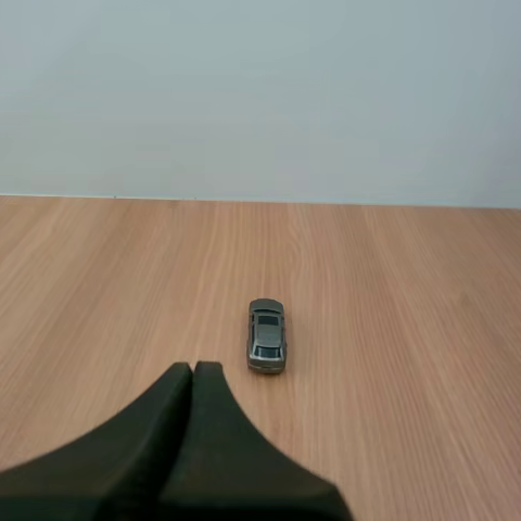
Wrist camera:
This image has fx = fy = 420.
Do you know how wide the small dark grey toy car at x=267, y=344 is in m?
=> 0.024
